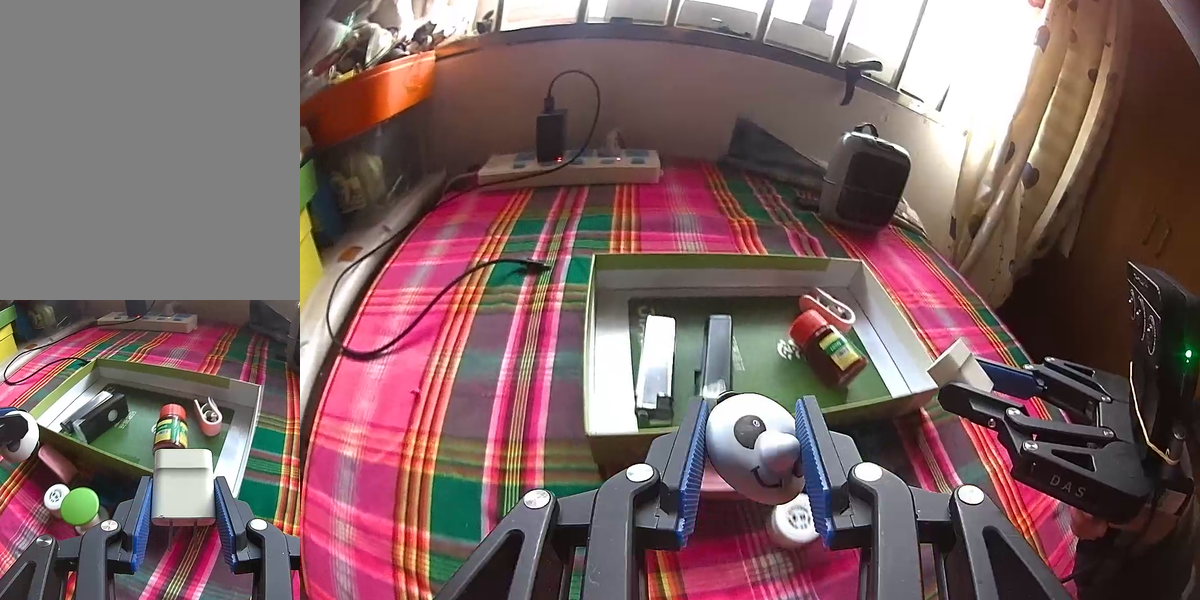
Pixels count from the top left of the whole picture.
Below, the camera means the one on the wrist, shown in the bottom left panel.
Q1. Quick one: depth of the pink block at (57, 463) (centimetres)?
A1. I'd estimate 20.4 centimetres.

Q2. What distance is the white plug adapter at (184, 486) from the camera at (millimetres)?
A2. Somewhere near 109 millimetres.

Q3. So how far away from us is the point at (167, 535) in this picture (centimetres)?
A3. Somewhere near 17.0 centimetres.

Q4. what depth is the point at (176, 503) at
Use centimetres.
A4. That's 10.6 centimetres.

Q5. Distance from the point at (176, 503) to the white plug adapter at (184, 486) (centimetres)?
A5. Around 1.0 centimetres.

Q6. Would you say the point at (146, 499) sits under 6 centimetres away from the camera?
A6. No

